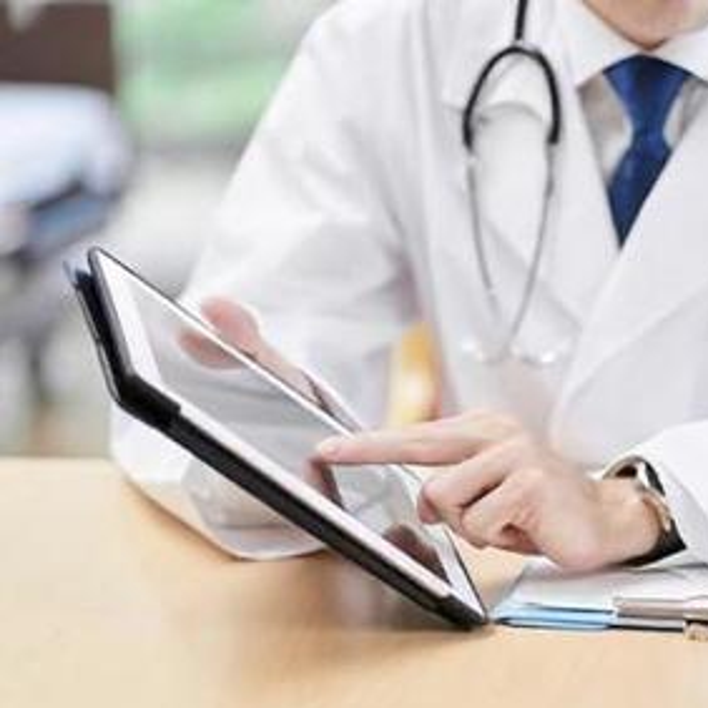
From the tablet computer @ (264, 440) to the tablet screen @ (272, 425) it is 0.04 metres.
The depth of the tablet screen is 1.71 metres.
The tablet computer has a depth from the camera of 1.68 metres.
